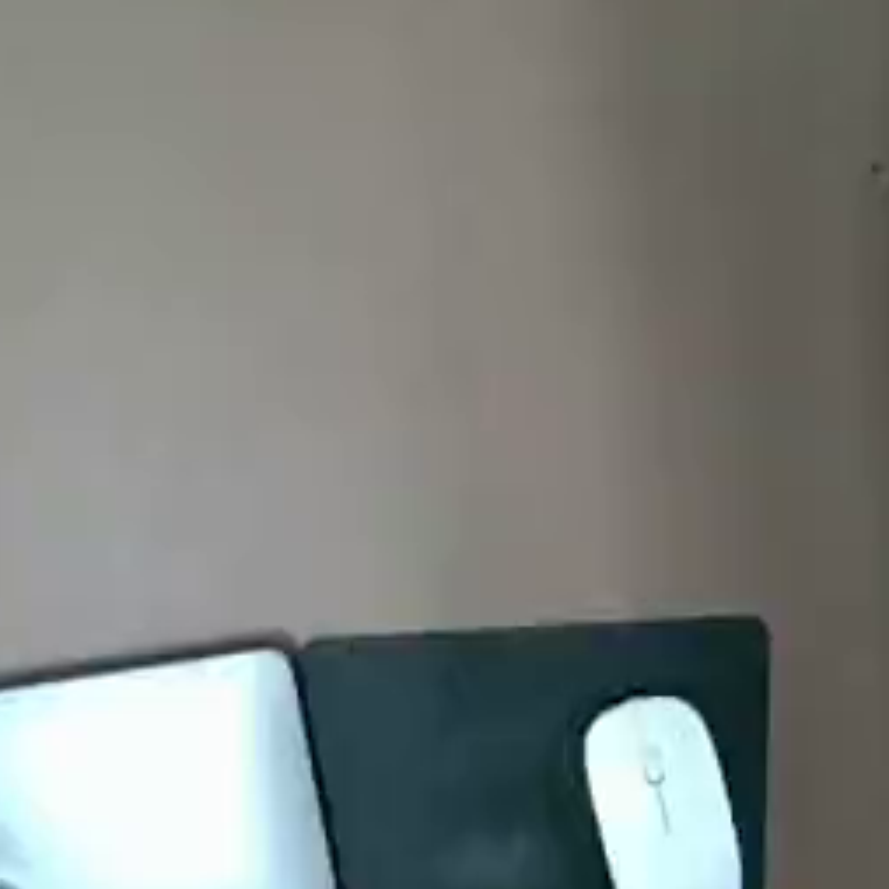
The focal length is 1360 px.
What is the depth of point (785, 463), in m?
0.58
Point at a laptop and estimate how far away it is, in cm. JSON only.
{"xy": [61, 876], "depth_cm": 62.0}
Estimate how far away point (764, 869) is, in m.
0.64
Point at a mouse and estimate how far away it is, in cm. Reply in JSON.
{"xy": [659, 799], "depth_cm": 59.7}
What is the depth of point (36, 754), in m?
0.60
